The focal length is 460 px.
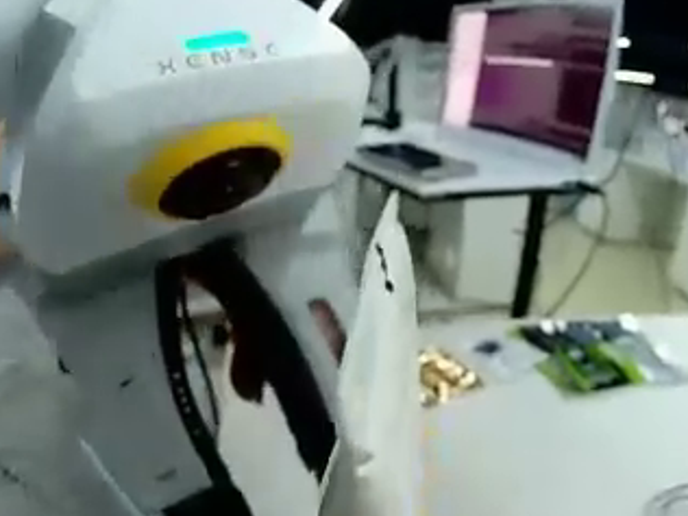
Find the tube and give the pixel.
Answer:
[373, 440]

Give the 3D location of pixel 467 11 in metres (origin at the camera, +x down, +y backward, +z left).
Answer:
(-0.440, -0.702, -0.196)

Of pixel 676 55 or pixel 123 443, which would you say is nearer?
pixel 123 443

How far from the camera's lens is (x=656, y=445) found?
0.860 feet

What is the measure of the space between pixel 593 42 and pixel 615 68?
0.045 m

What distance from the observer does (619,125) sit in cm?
325.3

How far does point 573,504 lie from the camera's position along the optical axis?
22.0 centimetres

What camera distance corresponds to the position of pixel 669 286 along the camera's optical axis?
2.478m

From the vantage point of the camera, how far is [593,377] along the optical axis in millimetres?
340

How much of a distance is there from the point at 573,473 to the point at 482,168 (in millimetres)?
347

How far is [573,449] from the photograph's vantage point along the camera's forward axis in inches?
10.41

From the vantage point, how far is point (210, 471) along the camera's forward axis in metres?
0.105

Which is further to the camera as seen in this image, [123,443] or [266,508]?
[266,508]

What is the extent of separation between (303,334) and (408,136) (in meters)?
0.600

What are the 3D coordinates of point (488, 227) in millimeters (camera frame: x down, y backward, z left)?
(-151, -1975, -629)

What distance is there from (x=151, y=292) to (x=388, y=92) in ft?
4.499

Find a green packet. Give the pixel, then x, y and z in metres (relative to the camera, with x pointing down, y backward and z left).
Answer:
(591,353), at (0.079, -0.375, -0.227)

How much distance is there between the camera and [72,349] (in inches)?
3.93
